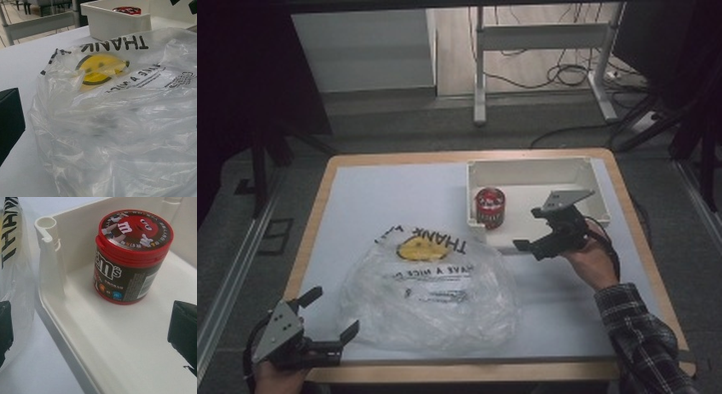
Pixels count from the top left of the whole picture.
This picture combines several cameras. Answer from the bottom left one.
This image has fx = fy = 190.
1. Looking at this picture, how long is the tub seen at (132, 257)? I need it in cm.
Roughly 9.2 cm.
2. Not the length, the width: how wide is the tub seen at (132, 257)? I need it in cm.
Roughly 6.0 cm.
3. Depth to the tub seen at (132, 257), please. I need it in cm.
Roughly 14.8 cm.
